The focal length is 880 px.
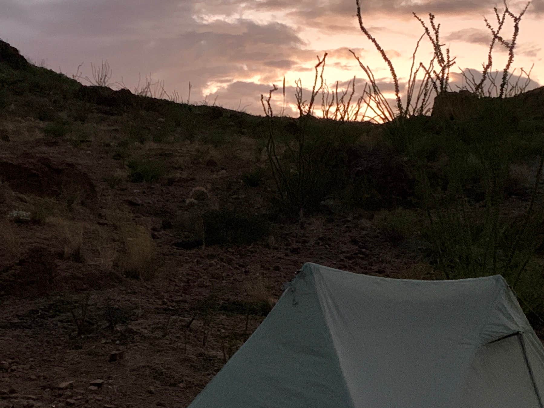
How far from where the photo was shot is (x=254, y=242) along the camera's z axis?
13.1 metres

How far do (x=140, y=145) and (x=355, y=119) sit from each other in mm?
6209

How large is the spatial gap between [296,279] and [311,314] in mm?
223

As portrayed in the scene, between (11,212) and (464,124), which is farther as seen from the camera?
(11,212)

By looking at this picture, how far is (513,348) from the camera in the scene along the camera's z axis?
16.3 feet

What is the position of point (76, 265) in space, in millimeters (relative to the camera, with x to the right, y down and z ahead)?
(-2262, 718, 10114)

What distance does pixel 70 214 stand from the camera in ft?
43.3

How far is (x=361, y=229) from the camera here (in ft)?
47.1

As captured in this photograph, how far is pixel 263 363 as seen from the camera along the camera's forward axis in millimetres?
4514

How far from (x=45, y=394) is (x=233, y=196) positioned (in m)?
9.01

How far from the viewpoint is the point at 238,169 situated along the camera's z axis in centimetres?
1852

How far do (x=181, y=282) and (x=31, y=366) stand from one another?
3.36 metres

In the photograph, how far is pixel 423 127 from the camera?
517 inches

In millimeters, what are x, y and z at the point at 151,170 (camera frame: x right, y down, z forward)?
(-2354, -640, 17180)

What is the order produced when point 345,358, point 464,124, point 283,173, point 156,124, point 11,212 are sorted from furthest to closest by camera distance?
point 156,124 > point 283,173 > point 11,212 > point 464,124 > point 345,358

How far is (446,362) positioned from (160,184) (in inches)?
504

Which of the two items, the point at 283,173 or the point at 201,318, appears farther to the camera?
the point at 283,173

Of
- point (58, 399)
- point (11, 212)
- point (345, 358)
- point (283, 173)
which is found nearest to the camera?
point (345, 358)

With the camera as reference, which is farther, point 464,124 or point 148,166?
point 148,166

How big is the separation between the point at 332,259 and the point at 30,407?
6693 millimetres

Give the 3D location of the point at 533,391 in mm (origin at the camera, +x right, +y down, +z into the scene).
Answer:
(1498, 1073, 4961)

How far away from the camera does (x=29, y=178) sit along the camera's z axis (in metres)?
13.9

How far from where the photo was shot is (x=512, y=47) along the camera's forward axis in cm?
783
